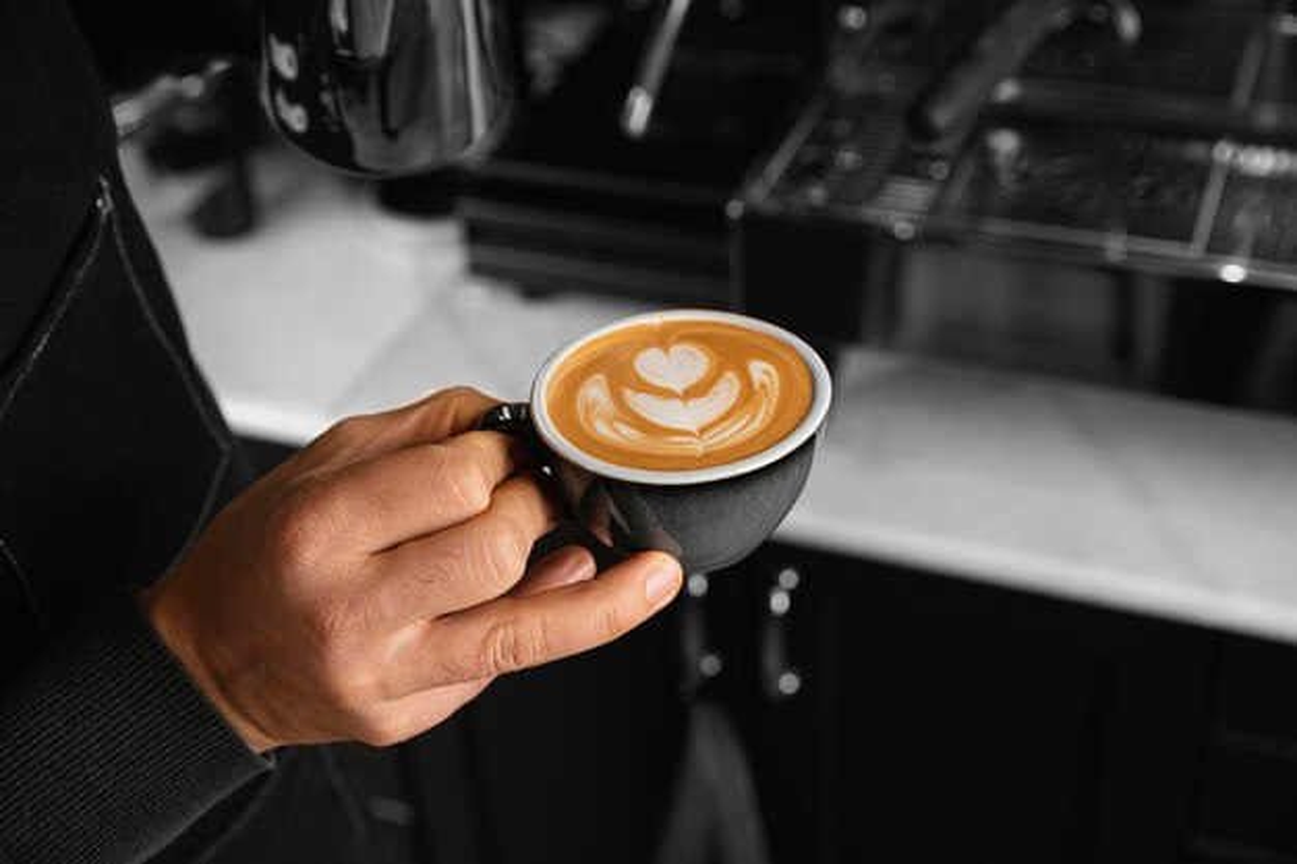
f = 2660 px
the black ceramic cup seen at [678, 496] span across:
10.1 centimetres
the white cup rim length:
9.4 centimetres
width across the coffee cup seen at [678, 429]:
8.2 centimetres
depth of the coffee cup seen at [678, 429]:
85.5 centimetres
